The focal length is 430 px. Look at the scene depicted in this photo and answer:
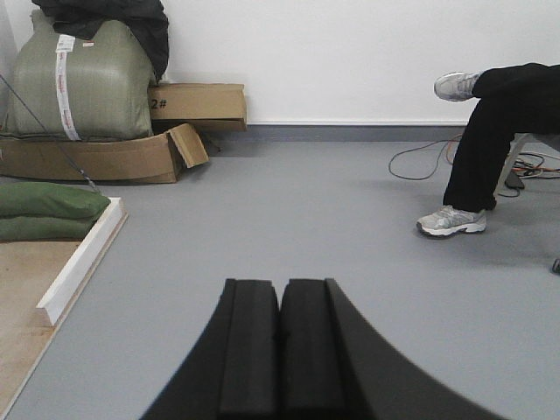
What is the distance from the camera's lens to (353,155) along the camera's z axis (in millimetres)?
2476

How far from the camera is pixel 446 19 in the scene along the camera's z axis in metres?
2.25

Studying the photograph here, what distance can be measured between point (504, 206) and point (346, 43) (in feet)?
3.75

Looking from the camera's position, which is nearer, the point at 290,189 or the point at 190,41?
the point at 290,189

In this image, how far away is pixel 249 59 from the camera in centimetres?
239.9

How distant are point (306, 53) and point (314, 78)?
5.66 inches

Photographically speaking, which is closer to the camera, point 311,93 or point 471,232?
point 471,232

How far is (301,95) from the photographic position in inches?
98.38

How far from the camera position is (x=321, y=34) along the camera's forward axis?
90.99 inches

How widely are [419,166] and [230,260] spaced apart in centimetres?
124.2

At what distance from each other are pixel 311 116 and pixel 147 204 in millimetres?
1108

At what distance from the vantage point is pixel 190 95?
7.428ft

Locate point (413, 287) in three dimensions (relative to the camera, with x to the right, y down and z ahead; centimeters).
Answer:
(45.8, 31.3, 148.2)

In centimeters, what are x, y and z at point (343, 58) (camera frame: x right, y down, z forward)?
(35.1, -75.5, 237.5)

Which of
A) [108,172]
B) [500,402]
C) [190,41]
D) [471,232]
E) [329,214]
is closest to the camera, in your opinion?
[500,402]

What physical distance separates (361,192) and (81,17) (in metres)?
1.56

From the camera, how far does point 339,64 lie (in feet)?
7.85

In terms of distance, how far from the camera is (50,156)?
2074 millimetres

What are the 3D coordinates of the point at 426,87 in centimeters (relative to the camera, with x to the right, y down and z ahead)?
(82.9, -60.9, 244.7)

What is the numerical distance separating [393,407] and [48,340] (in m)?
1.43

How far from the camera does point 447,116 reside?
253.5 centimetres

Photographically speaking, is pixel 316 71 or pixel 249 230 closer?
pixel 249 230

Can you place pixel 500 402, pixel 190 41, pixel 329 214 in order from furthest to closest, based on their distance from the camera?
pixel 190 41
pixel 329 214
pixel 500 402
